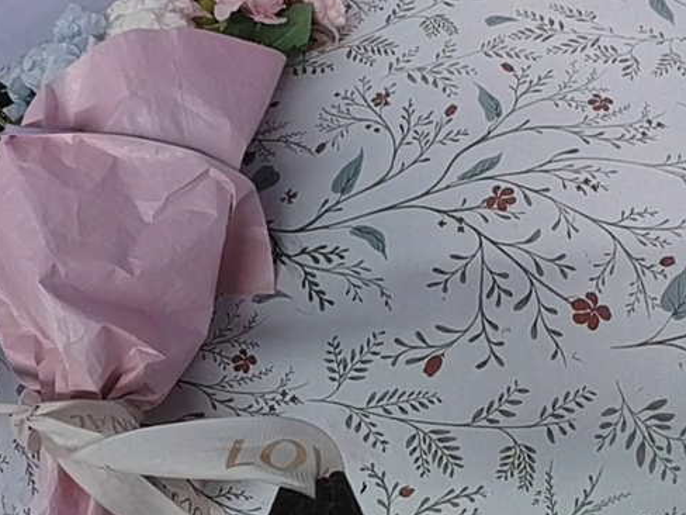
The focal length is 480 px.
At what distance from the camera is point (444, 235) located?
0.805 ft

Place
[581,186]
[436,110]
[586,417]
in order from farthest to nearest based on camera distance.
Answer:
1. [436,110]
2. [581,186]
3. [586,417]

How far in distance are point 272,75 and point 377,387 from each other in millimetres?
190

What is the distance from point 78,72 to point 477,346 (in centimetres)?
24.6

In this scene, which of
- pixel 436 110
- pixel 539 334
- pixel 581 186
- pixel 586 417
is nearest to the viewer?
pixel 586 417

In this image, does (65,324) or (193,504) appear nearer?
(65,324)

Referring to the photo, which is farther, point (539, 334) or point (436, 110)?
point (436, 110)

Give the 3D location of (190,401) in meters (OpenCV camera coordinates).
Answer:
(-0.085, 0.082, 0.253)

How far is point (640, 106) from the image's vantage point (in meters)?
0.235

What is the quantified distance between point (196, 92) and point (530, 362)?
0.696 feet

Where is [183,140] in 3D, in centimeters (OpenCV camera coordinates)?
(-8.0, -5.9, 22.6)

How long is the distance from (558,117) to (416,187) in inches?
3.74

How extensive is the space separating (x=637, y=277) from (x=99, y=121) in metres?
0.278

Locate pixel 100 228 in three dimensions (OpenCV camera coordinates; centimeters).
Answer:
(-11.3, -1.3, 20.3)

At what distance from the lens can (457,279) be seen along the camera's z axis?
0.234m

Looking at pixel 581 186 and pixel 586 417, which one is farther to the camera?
pixel 581 186

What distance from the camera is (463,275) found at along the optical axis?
9.19 inches

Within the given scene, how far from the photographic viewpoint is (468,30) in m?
0.299

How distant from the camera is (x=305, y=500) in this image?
0.081 m

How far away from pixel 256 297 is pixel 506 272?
136 millimetres

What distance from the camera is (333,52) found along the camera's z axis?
1.087ft

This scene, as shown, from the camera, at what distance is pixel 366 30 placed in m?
0.330

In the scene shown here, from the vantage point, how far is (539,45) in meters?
0.275
